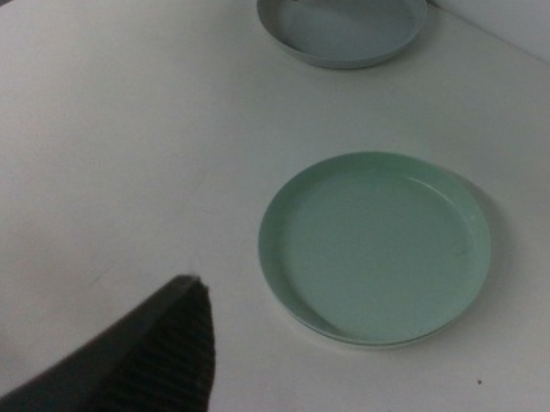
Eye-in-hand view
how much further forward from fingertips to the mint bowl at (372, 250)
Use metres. about 0.383 metres
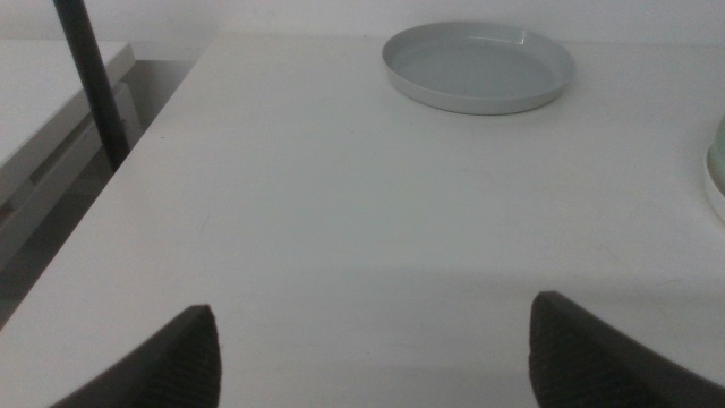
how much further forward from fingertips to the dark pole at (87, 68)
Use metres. about 0.285 metres
